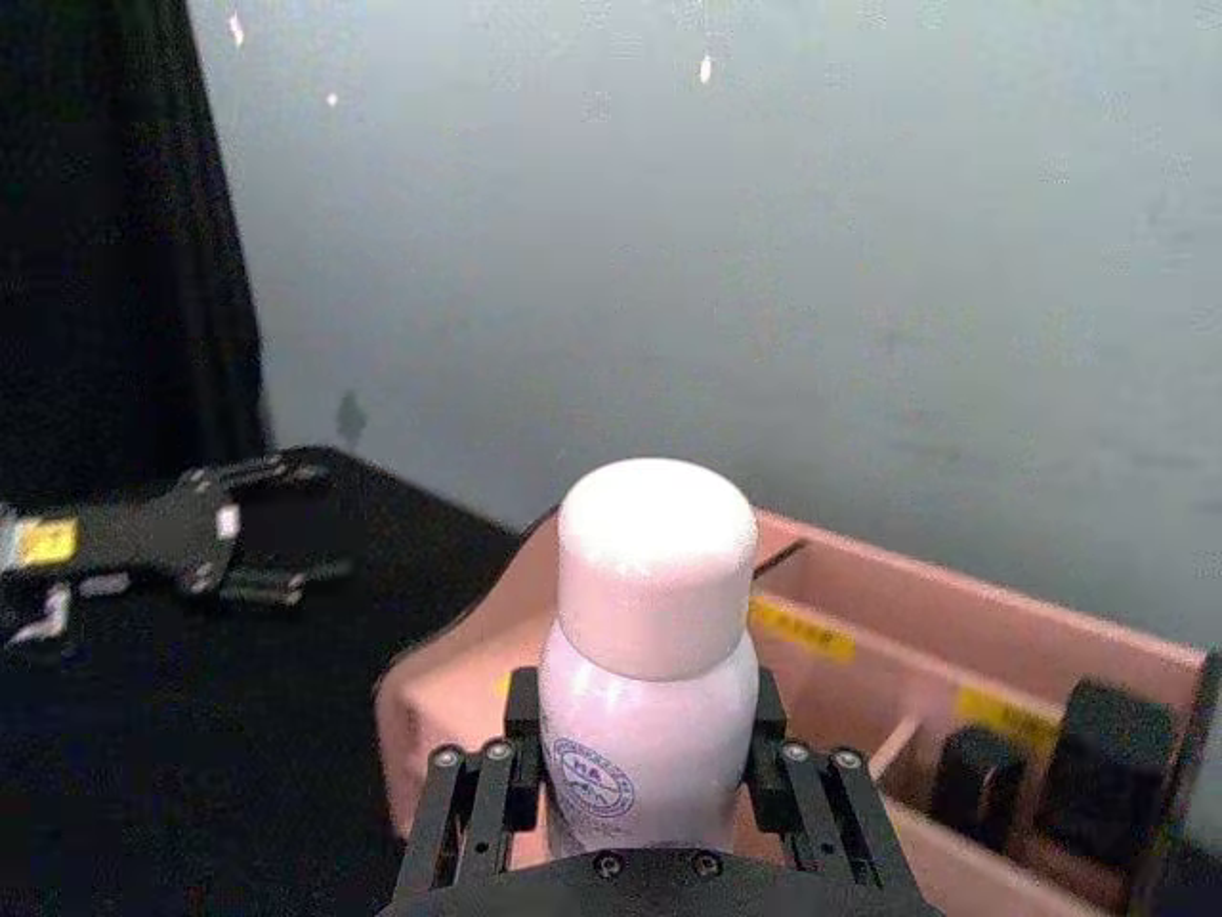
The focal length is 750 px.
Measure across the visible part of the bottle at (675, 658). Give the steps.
Actual size ≈ 3.8 cm
Opposite edges: (543, 658), (755, 658)
Size in the image = 755 - 543 = 212 px
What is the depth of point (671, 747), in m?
0.12
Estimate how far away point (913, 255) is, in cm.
38.5
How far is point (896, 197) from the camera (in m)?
0.38
